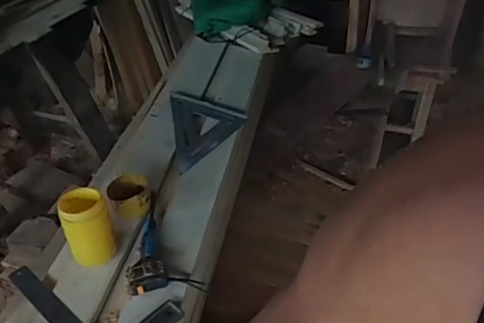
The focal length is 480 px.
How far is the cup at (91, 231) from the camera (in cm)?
99.5
